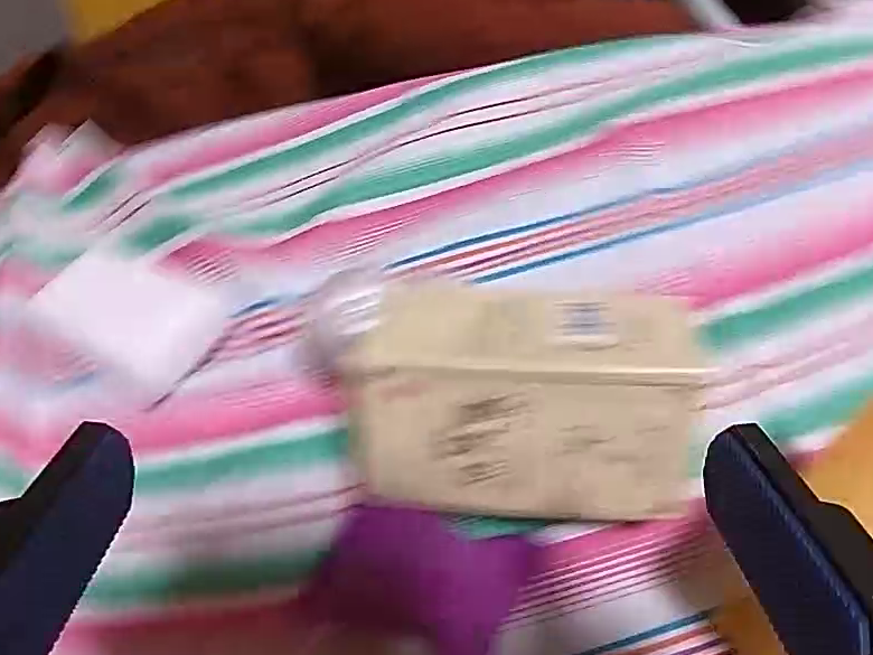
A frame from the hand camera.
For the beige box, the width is 65 mm.
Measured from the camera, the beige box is 178 mm away.
